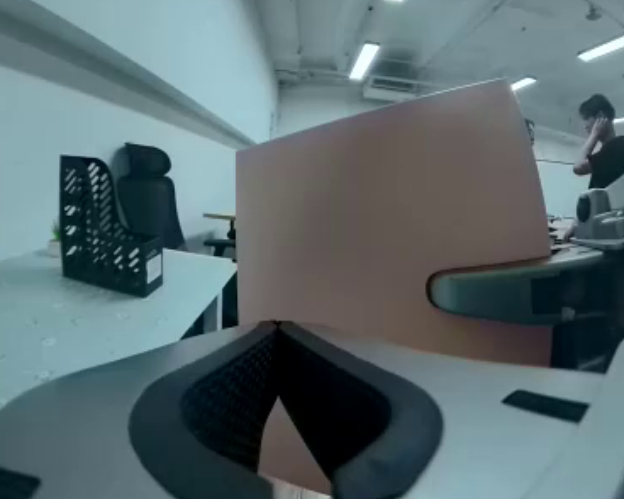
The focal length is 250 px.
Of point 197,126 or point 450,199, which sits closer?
point 450,199

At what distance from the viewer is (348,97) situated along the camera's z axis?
14.919ft

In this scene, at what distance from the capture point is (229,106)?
1.96 m

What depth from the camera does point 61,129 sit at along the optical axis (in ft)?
1.94

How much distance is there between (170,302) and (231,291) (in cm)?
81.2

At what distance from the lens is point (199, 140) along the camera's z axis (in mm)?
1803

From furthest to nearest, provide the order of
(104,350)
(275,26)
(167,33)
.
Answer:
(275,26) > (167,33) > (104,350)

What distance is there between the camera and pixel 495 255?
0.13 m

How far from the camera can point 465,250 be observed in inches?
5.51

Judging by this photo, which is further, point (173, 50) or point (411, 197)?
point (173, 50)

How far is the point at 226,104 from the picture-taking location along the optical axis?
1.85 m

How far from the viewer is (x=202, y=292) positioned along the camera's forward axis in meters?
0.61

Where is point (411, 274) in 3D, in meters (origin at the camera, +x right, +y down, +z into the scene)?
(0.061, 0.016, 0.158)

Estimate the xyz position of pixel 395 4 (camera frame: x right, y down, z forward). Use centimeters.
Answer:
(117.6, -293.4, 223.9)

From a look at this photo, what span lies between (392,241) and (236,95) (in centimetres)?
252.6

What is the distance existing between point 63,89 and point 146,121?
0.57 metres

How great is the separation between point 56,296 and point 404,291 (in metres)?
0.67

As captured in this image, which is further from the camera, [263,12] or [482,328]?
[263,12]

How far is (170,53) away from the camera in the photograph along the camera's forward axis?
91.3 cm

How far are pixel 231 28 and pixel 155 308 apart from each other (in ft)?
7.62

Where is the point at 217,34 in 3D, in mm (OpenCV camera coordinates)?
(-670, -1576, 1385)

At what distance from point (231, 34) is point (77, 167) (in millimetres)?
2046

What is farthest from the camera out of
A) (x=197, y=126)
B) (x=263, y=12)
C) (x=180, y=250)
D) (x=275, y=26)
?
(x=275, y=26)
